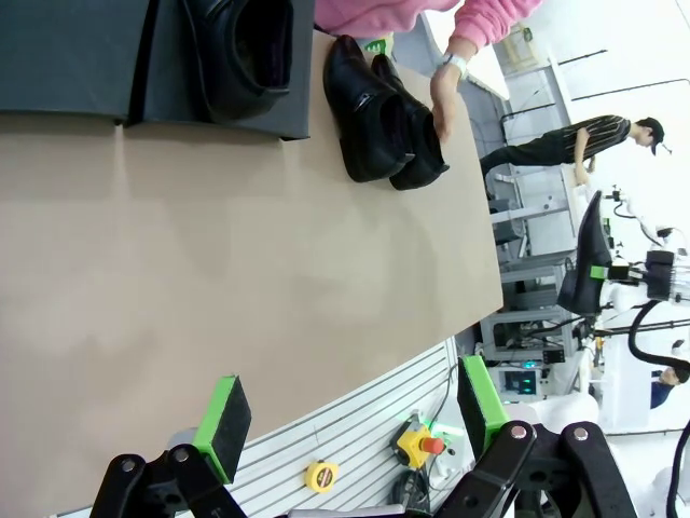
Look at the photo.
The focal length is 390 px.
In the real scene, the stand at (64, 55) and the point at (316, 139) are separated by 0.38 meters, point to point.
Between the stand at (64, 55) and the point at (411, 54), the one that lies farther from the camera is the point at (411, 54).
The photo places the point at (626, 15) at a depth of 2.82 meters.
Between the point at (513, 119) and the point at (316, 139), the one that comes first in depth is the point at (316, 139).
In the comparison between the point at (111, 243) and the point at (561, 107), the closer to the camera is the point at (111, 243).
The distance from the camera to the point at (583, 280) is 0.70 meters.
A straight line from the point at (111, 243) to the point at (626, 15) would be 4.94 meters long.
